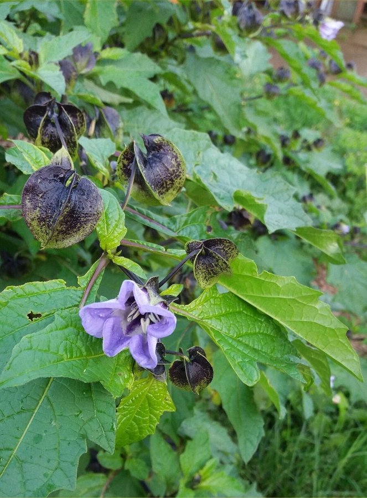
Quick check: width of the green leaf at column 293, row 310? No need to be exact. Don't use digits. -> three centimetres
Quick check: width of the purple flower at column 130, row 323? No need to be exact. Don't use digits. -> three centimetres
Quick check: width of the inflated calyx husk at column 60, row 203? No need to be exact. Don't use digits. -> three centimetres
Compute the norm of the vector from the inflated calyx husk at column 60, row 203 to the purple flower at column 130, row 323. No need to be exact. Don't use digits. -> five centimetres
